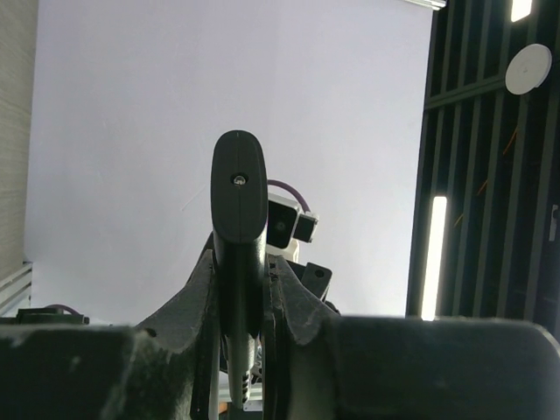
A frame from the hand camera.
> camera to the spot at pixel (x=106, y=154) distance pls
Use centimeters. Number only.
78
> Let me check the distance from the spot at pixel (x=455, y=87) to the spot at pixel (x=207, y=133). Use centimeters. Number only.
247
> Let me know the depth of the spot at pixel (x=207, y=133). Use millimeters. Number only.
850
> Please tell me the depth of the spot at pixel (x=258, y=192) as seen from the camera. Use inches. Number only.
4
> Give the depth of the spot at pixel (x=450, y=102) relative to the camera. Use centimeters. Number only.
270
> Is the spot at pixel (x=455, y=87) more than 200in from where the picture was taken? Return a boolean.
False
